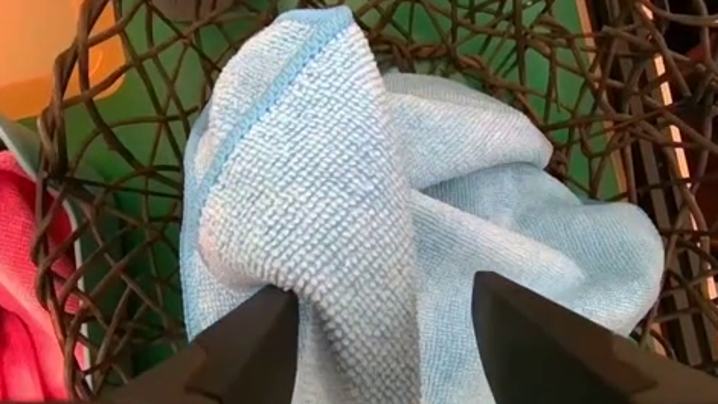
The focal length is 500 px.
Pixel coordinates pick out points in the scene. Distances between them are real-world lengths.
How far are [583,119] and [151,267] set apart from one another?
0.815 ft

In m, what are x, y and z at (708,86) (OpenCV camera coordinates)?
(0.156, -0.052, 0.232)

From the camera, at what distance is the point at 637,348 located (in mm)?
70

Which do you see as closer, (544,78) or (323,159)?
(323,159)

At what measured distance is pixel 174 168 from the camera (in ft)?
0.846

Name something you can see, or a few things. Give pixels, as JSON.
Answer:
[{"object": "black basket", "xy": [98, 127]}]

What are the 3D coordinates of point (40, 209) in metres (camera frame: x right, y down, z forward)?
(-0.125, 0.003, 0.188)

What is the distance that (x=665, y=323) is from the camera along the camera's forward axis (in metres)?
0.260

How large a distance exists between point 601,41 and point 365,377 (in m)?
0.246

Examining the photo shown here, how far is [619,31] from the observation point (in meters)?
0.252

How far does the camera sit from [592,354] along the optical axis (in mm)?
69

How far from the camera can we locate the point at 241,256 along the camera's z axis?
0.104 metres

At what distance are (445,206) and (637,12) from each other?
14.5 cm

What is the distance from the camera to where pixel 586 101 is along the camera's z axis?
0.289m

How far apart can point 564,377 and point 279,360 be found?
4.6 cm

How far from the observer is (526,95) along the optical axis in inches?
11.72

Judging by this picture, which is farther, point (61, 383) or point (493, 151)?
point (61, 383)

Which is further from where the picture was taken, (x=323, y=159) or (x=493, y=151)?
(x=493, y=151)
